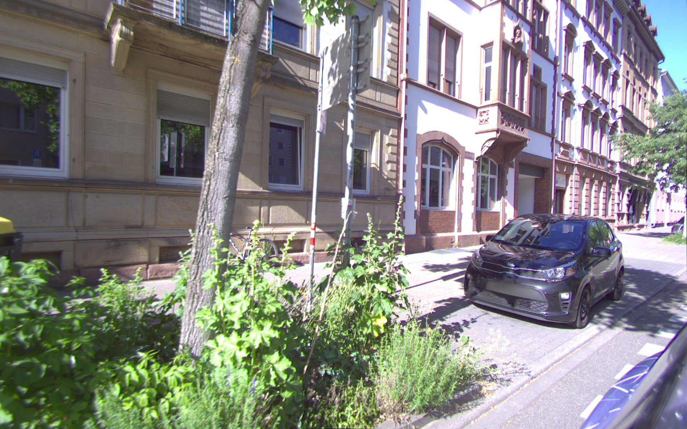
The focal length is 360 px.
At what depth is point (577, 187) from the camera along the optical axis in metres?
20.2

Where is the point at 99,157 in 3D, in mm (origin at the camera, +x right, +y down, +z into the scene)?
(-3960, -835, 5878)

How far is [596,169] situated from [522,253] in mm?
22000

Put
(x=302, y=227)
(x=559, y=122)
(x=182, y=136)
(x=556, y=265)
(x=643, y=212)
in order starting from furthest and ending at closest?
(x=643, y=212), (x=559, y=122), (x=182, y=136), (x=556, y=265), (x=302, y=227)

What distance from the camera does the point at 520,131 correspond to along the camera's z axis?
46.0ft

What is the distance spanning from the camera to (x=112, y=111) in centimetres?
600

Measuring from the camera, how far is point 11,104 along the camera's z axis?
9544 mm

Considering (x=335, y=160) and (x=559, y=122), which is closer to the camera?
(x=335, y=160)

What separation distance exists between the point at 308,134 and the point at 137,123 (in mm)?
6538

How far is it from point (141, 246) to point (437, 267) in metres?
6.28

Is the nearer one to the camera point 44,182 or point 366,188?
point 44,182

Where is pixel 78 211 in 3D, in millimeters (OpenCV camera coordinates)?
(-4188, 23, 5721)

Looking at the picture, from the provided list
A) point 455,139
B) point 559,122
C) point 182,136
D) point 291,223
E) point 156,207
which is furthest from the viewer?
point 559,122

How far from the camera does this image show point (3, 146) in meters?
9.47

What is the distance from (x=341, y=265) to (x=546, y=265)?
176 inches

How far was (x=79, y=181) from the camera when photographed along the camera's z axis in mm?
5668

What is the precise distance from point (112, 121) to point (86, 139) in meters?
0.49

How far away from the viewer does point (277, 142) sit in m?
14.4

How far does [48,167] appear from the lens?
5.65 m

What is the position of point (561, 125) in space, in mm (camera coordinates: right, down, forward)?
(11765, -4320, 18775)

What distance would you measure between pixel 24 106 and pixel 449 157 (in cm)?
1322

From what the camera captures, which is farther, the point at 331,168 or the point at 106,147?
the point at 331,168

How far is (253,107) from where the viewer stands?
103 inches
